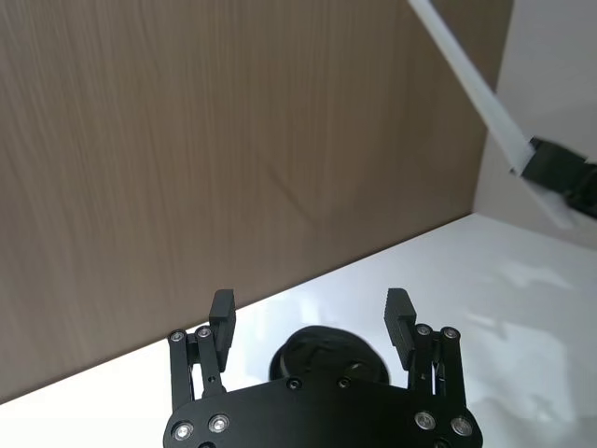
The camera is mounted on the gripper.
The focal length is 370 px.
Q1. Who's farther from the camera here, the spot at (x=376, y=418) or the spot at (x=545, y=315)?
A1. spot at (x=545, y=315)

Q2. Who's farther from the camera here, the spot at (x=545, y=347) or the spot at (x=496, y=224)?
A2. spot at (x=496, y=224)

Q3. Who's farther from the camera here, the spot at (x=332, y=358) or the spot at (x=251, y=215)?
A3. spot at (x=251, y=215)

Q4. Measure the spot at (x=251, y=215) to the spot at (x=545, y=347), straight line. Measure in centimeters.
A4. 39.1

